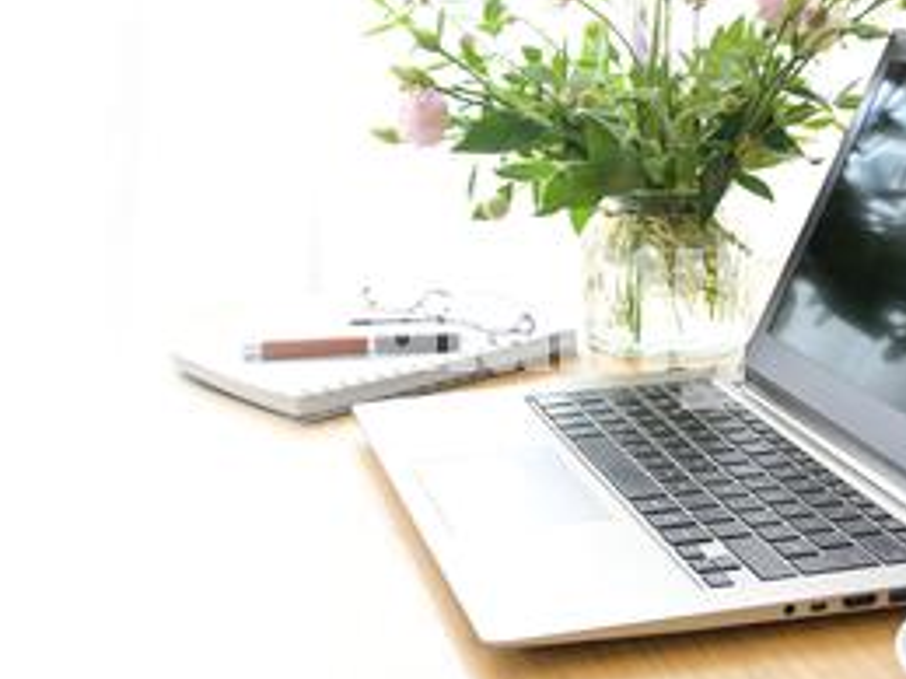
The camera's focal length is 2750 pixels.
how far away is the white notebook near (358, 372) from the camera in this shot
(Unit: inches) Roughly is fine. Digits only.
57
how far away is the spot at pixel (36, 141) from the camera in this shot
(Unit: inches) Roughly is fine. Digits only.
74
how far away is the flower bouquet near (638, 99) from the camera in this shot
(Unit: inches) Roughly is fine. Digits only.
57
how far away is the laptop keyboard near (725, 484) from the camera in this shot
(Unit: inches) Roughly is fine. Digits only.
49
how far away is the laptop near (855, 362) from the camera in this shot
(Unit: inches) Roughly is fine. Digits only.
52
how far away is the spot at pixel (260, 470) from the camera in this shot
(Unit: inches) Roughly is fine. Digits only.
52
